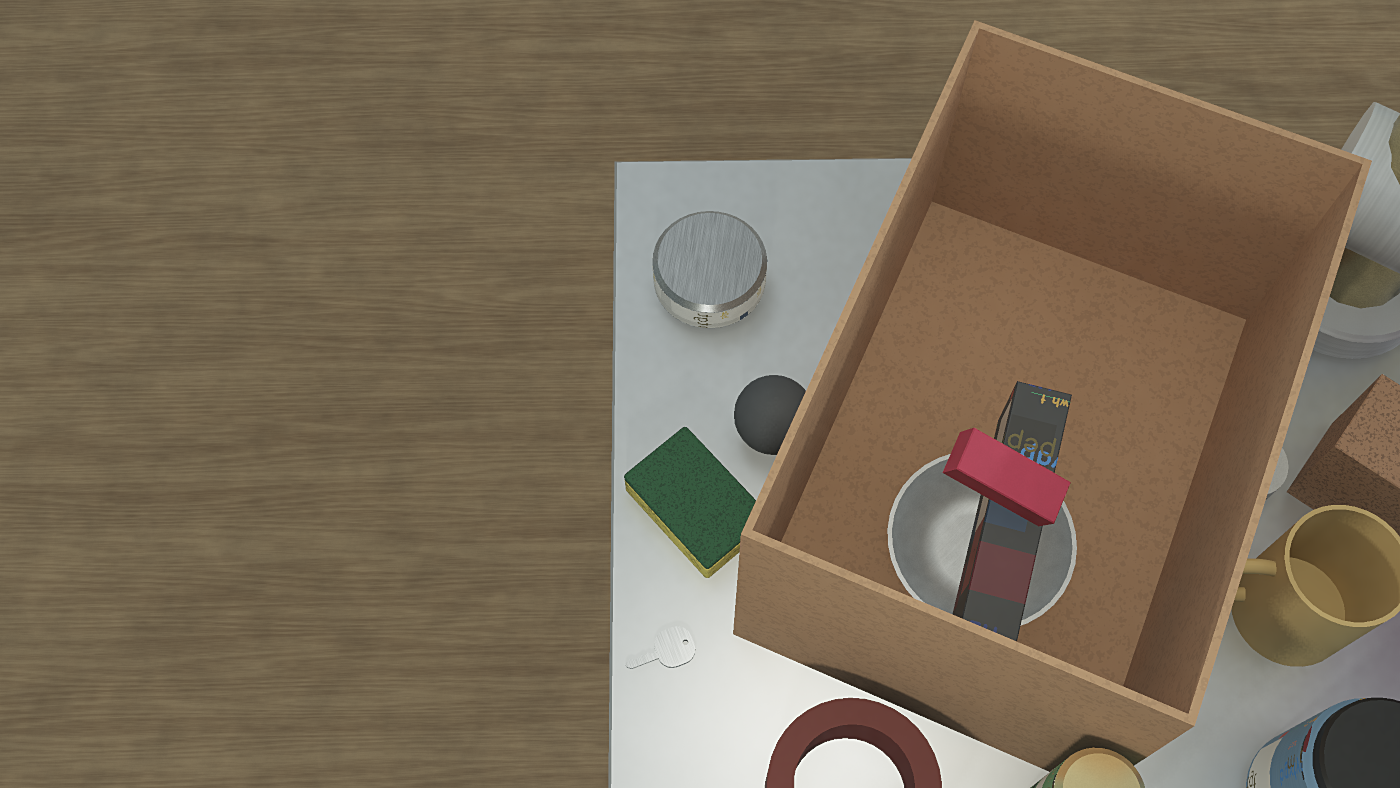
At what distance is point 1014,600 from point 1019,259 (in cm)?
33.0

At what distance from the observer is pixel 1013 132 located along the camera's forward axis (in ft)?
3.464

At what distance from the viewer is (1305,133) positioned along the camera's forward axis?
2030 mm

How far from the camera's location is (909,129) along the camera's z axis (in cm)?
203.3

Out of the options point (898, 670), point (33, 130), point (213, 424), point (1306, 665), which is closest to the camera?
point (898, 670)

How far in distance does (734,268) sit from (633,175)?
0.132 meters

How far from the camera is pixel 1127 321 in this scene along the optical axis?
3.721ft

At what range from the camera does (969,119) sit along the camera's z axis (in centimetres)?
106.4

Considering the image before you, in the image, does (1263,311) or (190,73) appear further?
(190,73)

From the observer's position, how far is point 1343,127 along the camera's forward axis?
2.034 metres

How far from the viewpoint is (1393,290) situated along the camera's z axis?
1081 millimetres

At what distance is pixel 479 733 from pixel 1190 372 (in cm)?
94.2

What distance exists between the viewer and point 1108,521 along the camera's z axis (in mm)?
1072

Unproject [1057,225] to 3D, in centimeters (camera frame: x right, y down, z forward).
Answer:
(26.6, -12.6, 113.2)

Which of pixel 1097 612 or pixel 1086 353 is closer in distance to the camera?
pixel 1097 612

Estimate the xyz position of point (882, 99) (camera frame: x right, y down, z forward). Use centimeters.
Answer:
(24.7, -39.8, 205.2)

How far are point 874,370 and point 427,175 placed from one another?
3.436ft
